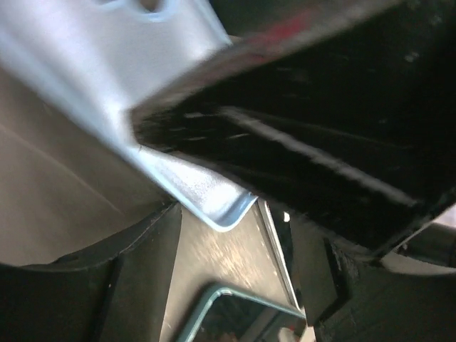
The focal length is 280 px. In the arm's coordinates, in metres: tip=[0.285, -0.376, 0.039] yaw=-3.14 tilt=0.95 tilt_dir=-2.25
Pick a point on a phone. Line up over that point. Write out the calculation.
Phone: pixel (229, 315)
Spot straight below the gripper: (211, 199)
Offset right in the picture ≈ 0.011 m
Offset up in the picture ≈ -0.082 m
Picture right, in the arm's axes = (cos(yaw), sin(yaw)) = (cos(-3.14), sin(-3.14)) = (-1.000, -0.002)
Picture up, in the arm's axes = (-sin(yaw), cos(yaw)) = (0.002, -1.000)
Move = offset right × picture right + offset up × picture up = 0.011 × (-1.000, -0.002) + (-0.082) × (0.002, -1.000) = (-0.011, 0.082) m
New position = tip + move = (0.285, -0.376) + (-0.011, 0.082) = (0.274, -0.294) m
Length of the move = √((-0.011)² + 0.082²) = 0.083 m
Already lined up (within 0.02 m)? 0.083 ≥ 0.02, so no
